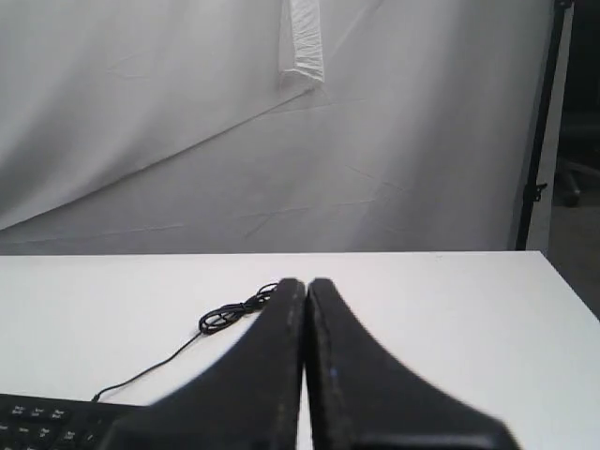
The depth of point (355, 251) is 121 cm.
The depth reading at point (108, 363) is 50 cm.
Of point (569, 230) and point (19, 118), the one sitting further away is point (569, 230).
